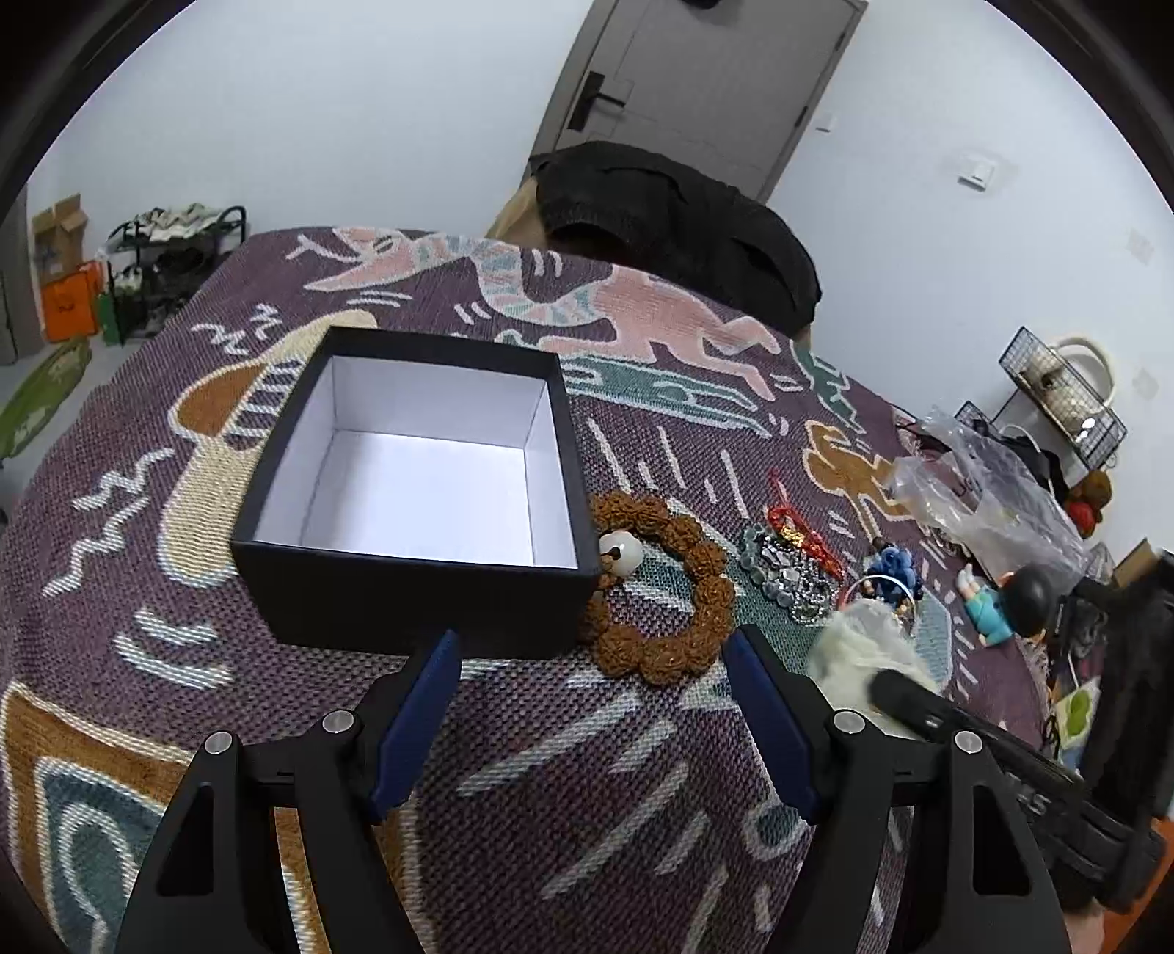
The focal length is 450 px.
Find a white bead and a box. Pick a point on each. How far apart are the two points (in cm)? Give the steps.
White bead: at (621, 541), depth ≈ 19.0 cm
Box: at (413, 501), depth ≈ 18.6 cm
Difference across the image ≈ 9.2 cm
Depth difference = 19.0 - 18.6 = 0.4 cm
Distance = √(difference across the image² + depth difference²) = √(9.2² + 0.4²) = 9.2 cm
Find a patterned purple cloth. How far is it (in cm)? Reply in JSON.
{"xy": [577, 809], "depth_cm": 12.9}
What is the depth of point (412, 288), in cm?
31.8
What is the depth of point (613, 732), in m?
0.15
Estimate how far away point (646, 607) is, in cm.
19.5
